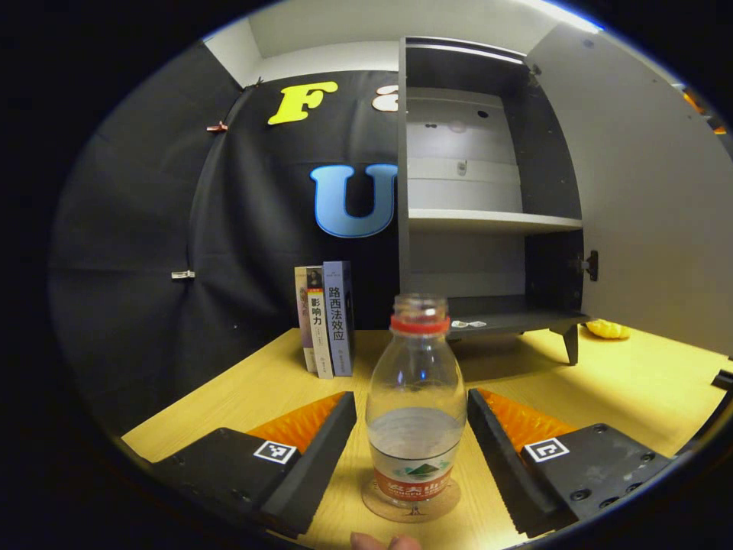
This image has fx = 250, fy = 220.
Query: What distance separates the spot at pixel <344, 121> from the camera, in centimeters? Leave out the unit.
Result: 79
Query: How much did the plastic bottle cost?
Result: I can't tell the bottle's price from the photo.
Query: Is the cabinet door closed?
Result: No, it's open.
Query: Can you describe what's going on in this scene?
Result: A clear plastic bottle without a cap stands on a light wooden table, between the two jaws of a gripper. Behind it are a few upright books and an open, mostly empty cabinet. Black fabric with colourful letters hangs in the background.
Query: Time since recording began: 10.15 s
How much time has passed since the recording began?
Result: 10.15 s
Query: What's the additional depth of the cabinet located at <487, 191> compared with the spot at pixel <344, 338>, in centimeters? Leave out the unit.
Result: 11
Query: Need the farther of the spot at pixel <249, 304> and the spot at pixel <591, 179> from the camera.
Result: spot at pixel <249, 304>
